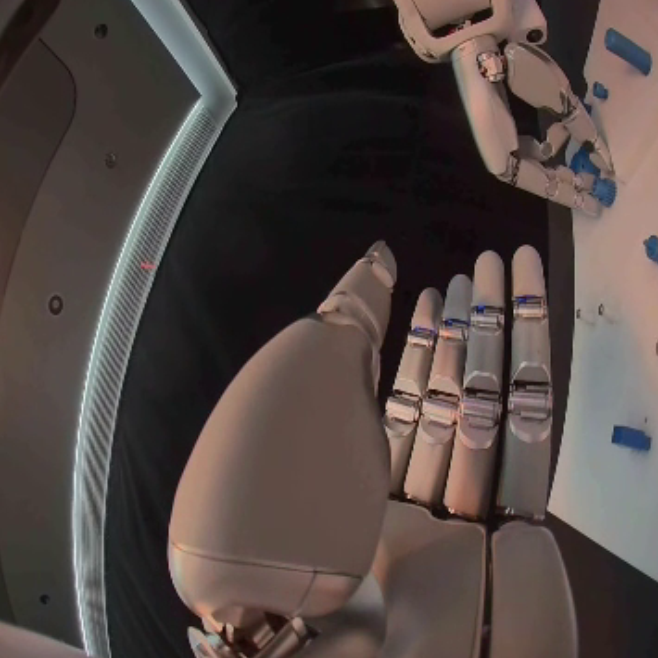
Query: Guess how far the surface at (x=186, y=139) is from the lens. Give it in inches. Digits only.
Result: 46.1
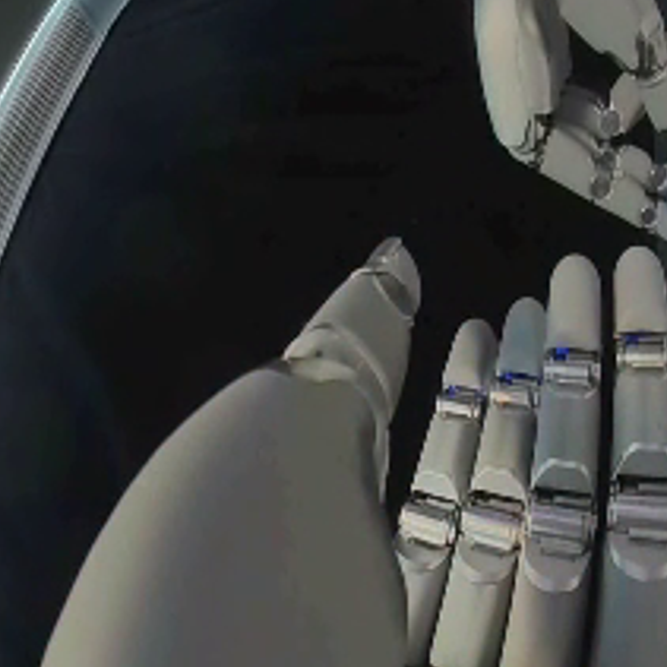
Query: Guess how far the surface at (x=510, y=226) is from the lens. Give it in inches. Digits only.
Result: 22.5
